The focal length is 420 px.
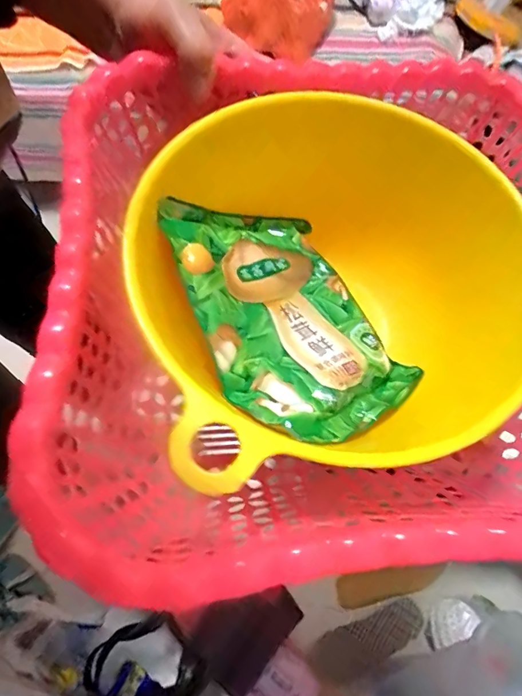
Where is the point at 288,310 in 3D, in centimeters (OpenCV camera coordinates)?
(1.7, -2.3, 25.5)

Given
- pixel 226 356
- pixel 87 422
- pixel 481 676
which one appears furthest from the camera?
pixel 481 676

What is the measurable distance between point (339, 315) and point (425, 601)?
29.56 inches

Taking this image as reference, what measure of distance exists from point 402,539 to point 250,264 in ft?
0.56

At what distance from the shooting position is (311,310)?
0.853 feet

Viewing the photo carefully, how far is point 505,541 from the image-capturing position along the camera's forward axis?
0.558ft

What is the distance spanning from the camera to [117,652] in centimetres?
65.1

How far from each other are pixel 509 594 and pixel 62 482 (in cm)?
89.7

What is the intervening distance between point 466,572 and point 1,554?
0.91m

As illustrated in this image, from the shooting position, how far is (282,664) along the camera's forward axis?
2.381 ft

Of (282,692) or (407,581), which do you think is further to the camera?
(407,581)

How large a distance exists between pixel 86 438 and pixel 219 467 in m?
0.06

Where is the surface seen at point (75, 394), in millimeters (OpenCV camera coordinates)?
(-82, 21, 184)

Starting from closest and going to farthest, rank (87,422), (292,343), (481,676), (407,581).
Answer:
(87,422)
(292,343)
(481,676)
(407,581)

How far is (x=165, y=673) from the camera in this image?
657 mm

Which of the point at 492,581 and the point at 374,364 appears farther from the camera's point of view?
the point at 492,581

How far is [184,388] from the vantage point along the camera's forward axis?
170 mm

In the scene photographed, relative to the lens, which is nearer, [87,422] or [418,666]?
[87,422]

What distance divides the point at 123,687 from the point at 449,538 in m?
0.71

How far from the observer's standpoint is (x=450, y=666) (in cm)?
62.0

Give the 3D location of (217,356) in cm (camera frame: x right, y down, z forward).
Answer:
(-2.2, 0.4, 21.2)

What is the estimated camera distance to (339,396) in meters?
0.22

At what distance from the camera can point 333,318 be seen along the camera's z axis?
0.26 m
